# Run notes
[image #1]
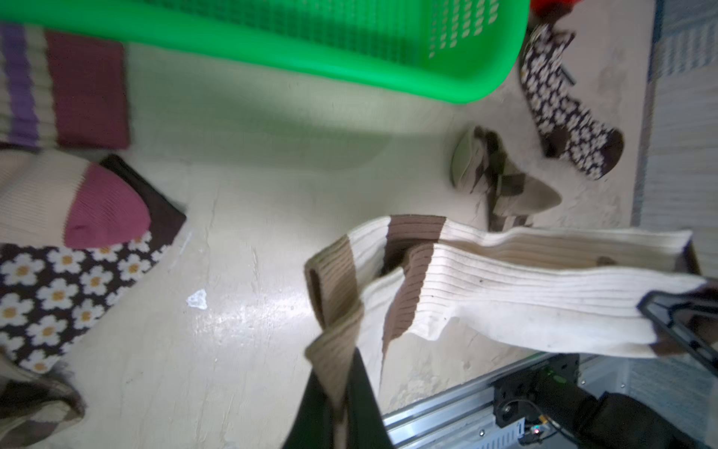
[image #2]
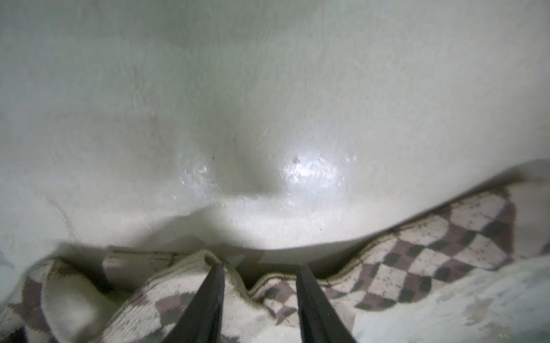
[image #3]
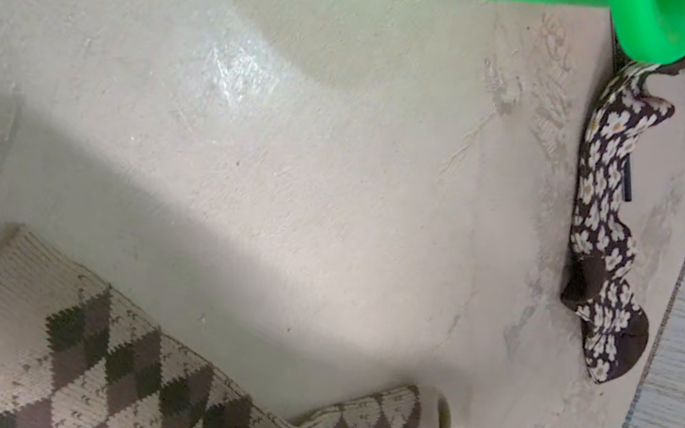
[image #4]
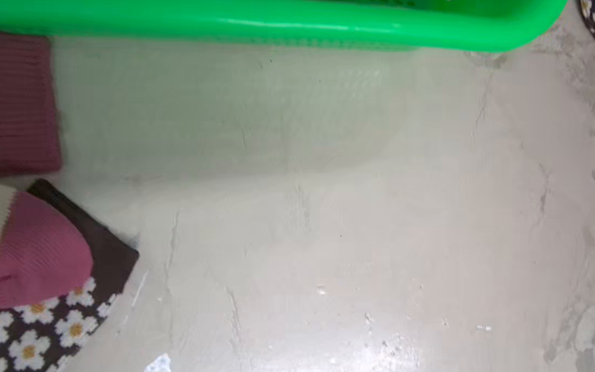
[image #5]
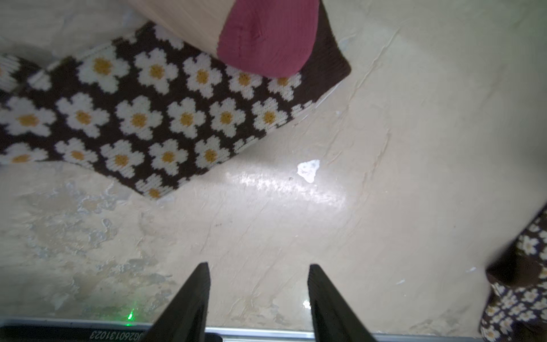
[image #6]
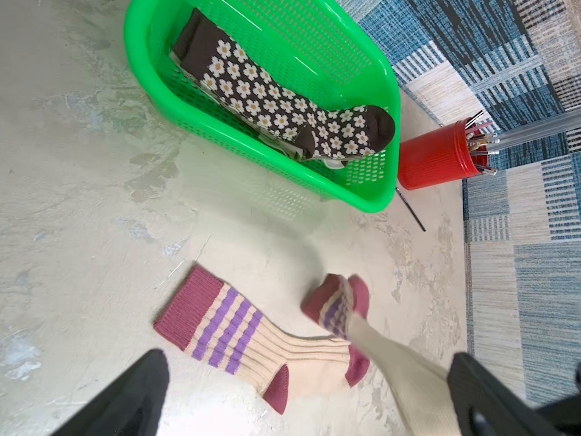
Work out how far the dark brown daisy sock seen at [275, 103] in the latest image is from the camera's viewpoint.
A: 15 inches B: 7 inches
A
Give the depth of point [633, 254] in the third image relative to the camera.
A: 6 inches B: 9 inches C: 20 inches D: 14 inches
C
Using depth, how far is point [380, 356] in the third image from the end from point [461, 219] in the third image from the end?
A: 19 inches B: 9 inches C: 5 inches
C
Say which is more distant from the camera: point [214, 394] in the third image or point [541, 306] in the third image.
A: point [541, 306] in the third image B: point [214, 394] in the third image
A
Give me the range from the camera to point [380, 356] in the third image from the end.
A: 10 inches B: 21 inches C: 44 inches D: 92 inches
A
